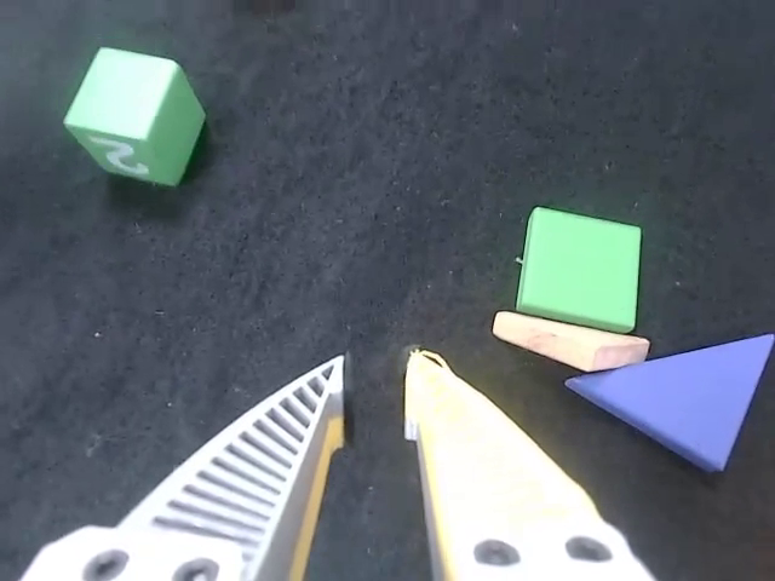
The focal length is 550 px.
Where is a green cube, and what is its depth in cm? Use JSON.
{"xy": [135, 115], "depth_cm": 16.3}
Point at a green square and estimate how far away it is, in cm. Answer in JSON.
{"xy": [580, 268], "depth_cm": 16.9}
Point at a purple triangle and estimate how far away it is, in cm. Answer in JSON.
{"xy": [688, 392], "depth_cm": 15.7}
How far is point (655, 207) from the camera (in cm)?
18.2
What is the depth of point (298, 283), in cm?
17.5
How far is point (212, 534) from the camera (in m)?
0.08
